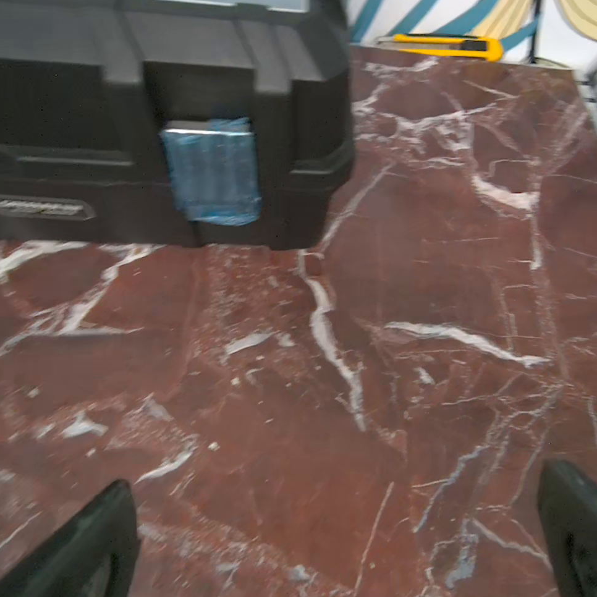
- How far is the toolbox at <42, 59> in front of your fingers, counting only the gripper's forward direction?
- 14.7 centimeters.
- If I want the fingers aimed exactly at the toolbox at <42, 59>, how do I shift them without going forward?
- 14.1 centimeters to the left / 7.4 centimeters up.
